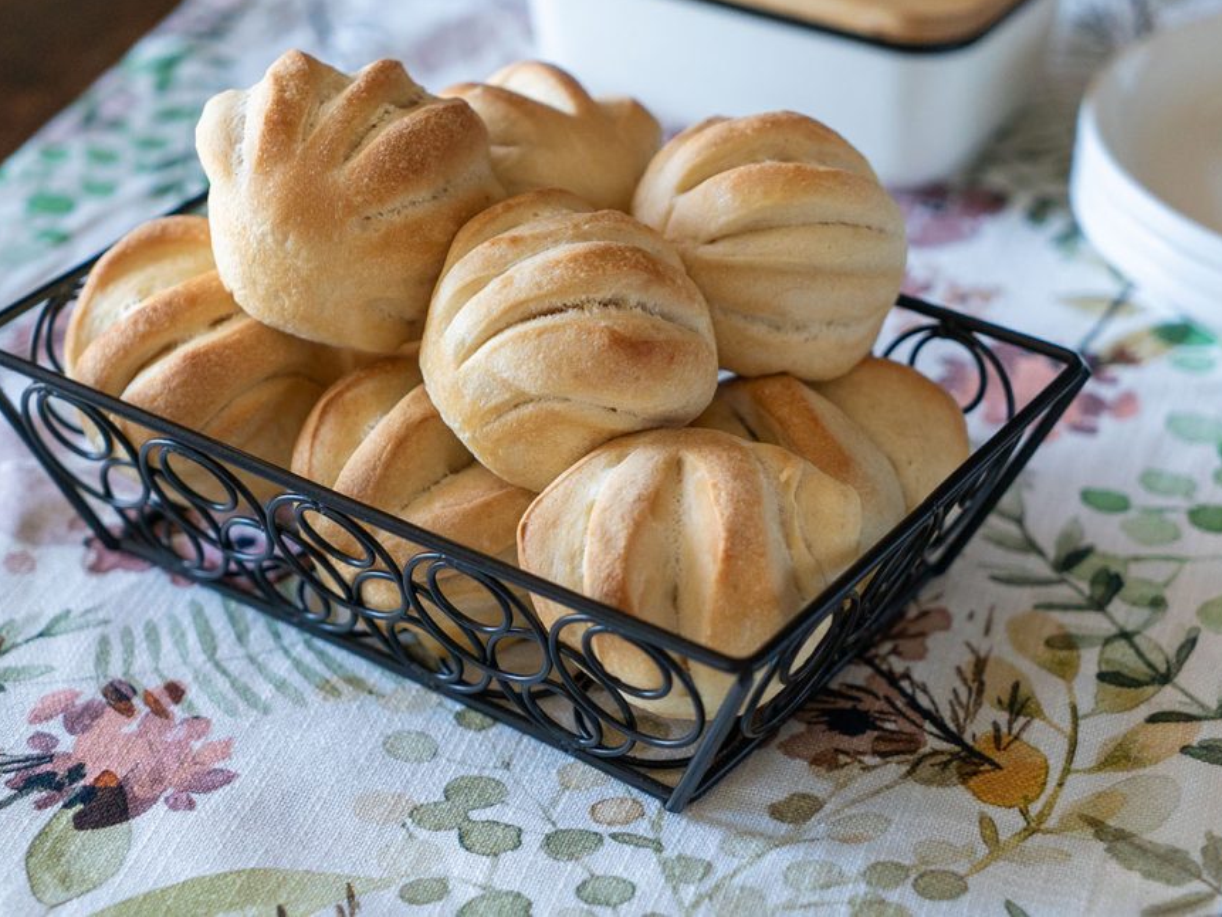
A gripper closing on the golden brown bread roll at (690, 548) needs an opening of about 80 mm.
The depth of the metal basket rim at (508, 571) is 510 mm.
